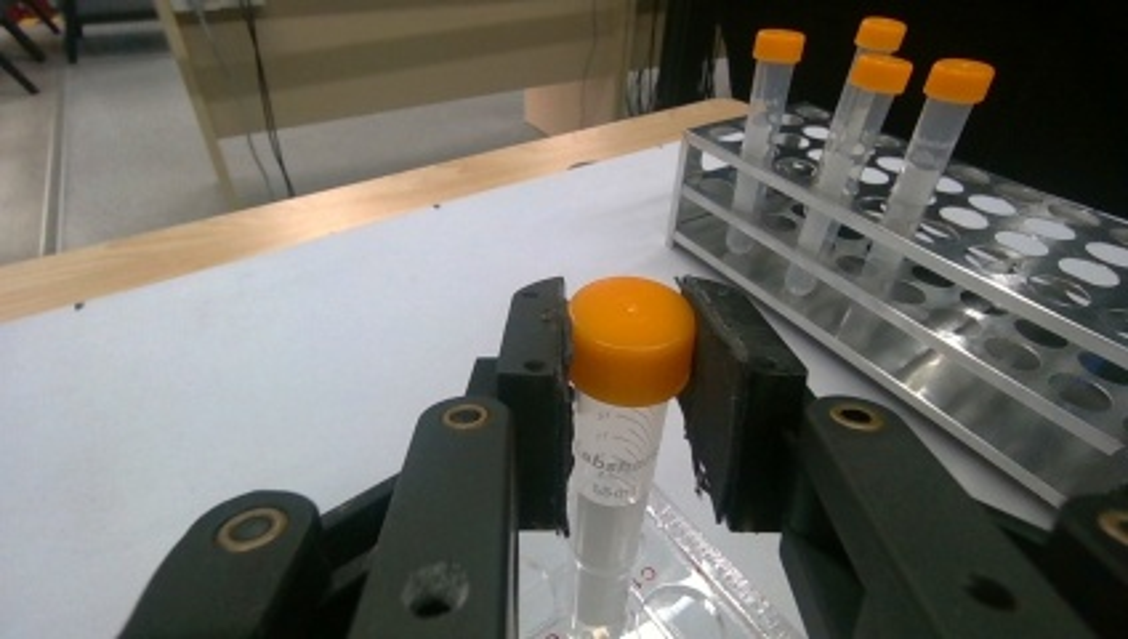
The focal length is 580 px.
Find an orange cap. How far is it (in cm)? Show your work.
Location: (631, 315)
Edge pixels: (573, 342), (693, 342)
Apparent size = 693 − 573 = 120 px
Physical size ≈ 1.7 cm
Depth = focal length × physical size ÷ apparent size = 580 × 1.7 ÷ 120 = 8.2 cm
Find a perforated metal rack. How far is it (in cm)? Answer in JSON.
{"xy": [988, 334], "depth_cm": 22.4}
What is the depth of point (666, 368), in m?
0.080
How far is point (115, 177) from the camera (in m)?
1.901
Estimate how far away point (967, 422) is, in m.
0.226
